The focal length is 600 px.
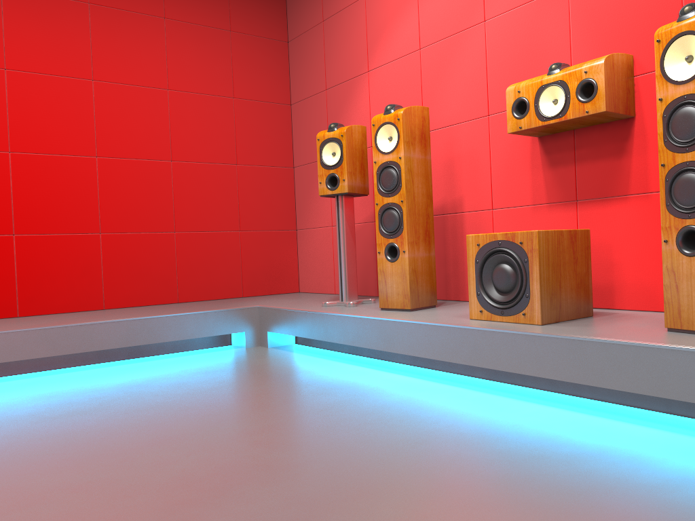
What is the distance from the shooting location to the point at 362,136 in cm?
353

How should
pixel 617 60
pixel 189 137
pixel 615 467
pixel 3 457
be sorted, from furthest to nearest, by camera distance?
1. pixel 189 137
2. pixel 617 60
3. pixel 3 457
4. pixel 615 467

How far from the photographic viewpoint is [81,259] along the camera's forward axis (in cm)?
387

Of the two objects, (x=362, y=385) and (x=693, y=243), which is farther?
(x=362, y=385)

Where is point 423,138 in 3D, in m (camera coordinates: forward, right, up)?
(3.09, 0.39, 0.63)

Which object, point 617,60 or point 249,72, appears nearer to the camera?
point 617,60

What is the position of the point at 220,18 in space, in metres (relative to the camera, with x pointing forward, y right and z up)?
(4.46, -0.94, 1.79)

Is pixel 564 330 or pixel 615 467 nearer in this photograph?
pixel 615 467

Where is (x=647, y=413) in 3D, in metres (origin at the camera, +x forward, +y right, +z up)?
(1.93, 0.96, -0.49)

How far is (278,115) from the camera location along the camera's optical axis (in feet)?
15.5

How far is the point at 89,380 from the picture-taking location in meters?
2.87

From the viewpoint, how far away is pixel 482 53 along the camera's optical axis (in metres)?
3.21

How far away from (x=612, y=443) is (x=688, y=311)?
22.1 inches

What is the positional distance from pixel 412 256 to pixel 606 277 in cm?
89

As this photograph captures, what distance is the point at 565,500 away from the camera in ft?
4.29

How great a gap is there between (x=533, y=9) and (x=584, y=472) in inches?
91.1

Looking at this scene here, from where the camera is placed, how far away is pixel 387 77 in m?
3.85

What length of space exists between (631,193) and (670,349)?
42.6 inches

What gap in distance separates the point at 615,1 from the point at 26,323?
10.9 ft

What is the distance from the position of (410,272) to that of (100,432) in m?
1.59

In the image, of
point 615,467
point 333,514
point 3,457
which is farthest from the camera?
point 3,457

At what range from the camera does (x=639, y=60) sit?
8.34 ft

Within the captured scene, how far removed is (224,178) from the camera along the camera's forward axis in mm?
4457
